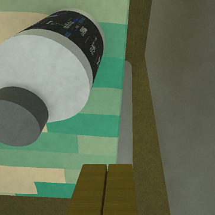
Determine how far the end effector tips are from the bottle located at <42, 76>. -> 6.7 centimeters, roughly.
